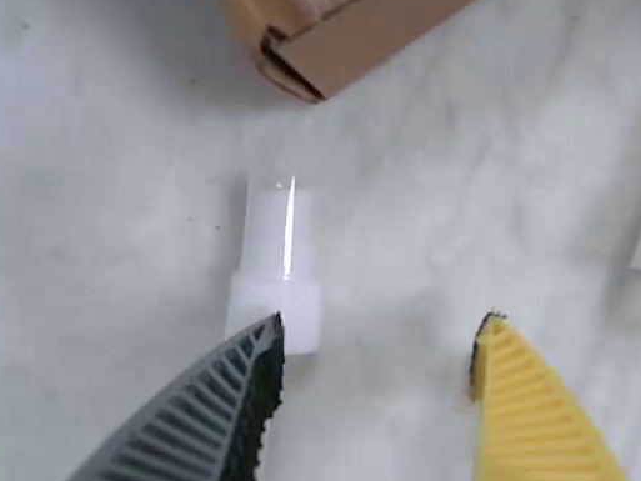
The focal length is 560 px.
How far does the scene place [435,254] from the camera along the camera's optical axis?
14.7 centimetres

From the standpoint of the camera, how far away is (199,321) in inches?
6.60

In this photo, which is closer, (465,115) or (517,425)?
(517,425)

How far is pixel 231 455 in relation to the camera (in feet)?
0.29

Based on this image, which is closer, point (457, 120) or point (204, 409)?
point (204, 409)

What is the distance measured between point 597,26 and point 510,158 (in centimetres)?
3.7

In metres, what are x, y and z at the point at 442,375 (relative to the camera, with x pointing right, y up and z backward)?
(0.033, -0.036, -0.151)

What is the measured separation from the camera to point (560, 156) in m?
0.14

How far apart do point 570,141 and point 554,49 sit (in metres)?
0.02

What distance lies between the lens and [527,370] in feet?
0.36

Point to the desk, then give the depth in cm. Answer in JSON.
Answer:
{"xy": [50, 133], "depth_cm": 17.3}

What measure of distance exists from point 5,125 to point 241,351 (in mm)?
118

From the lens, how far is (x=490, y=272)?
0.473 ft

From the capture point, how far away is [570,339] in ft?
0.47

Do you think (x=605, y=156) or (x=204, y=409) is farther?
(x=605, y=156)

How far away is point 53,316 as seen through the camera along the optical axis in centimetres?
17.6

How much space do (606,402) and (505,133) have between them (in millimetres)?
71

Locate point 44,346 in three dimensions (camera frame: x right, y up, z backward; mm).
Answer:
(-86, -33, -177)
